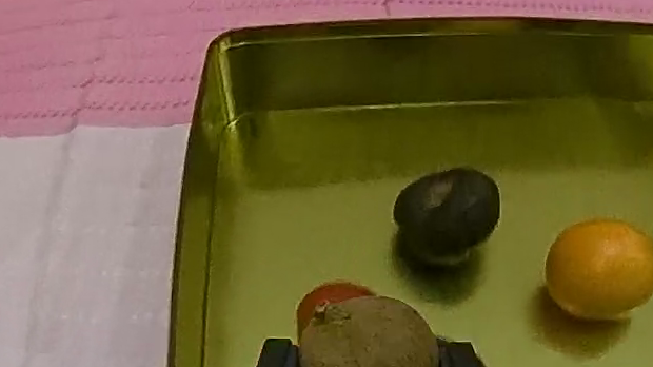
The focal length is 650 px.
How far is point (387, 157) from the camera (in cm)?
27.9
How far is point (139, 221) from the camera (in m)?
0.25
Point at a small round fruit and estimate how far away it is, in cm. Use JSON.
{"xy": [604, 264], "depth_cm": 20.9}
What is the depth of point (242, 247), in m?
0.25
